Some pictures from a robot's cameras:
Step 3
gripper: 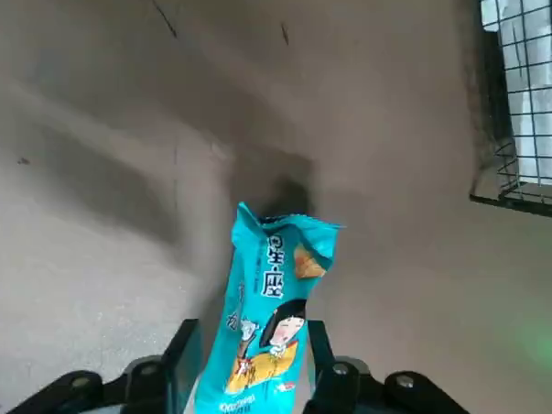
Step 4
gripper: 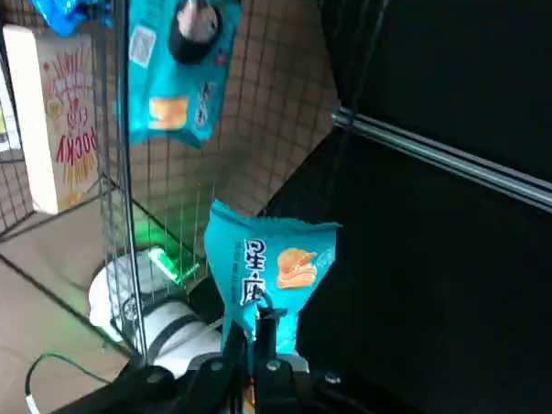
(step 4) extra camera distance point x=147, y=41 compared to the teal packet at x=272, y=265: 0.128 meters
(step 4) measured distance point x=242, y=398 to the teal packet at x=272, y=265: 0.051 meters
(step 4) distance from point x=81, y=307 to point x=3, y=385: 0.172 meters
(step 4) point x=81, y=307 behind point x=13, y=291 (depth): 0.106 meters
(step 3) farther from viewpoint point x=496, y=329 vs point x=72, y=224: point x=496, y=329
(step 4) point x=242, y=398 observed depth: 0.120 meters
